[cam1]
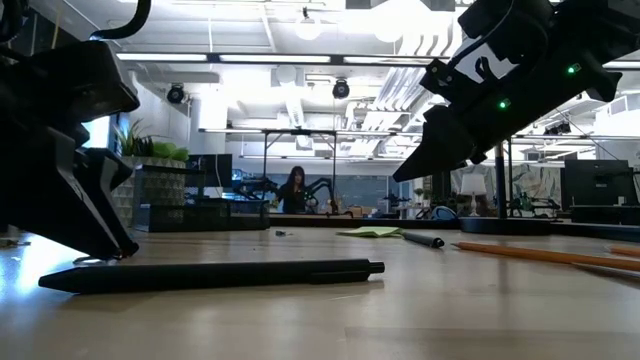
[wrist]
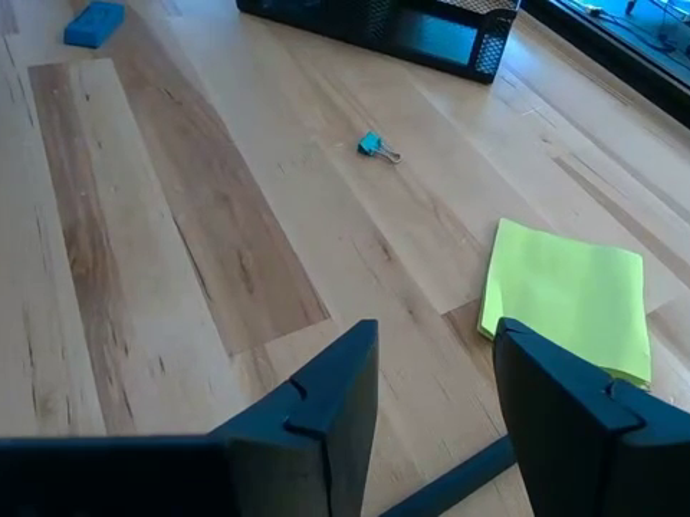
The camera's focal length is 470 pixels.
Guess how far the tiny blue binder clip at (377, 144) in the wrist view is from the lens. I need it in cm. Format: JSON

{"value_cm": 27.4}

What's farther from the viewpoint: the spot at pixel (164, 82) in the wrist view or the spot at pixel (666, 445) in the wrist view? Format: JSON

{"value": "spot at pixel (164, 82) in the wrist view"}

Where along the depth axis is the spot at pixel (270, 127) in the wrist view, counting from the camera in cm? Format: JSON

{"value_cm": 28.0}

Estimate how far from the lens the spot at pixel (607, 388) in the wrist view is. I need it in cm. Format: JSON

{"value_cm": 6.8}

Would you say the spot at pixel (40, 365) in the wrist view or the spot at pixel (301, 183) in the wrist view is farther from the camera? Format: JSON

{"value": "spot at pixel (301, 183) in the wrist view"}

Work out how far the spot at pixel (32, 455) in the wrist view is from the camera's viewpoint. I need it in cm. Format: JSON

{"value_cm": 3.8}

